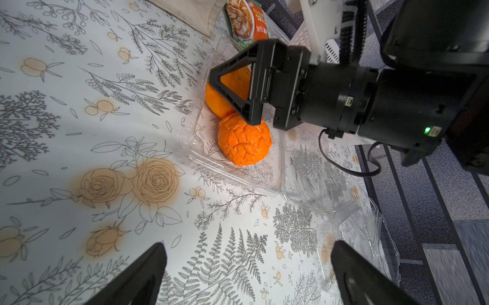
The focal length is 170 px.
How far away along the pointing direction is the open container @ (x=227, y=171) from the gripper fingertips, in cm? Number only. 13.0
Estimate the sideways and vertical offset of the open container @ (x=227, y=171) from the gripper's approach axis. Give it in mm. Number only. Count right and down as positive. [-25, 37]
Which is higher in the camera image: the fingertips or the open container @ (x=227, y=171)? the open container @ (x=227, y=171)
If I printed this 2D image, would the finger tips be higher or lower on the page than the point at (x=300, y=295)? higher
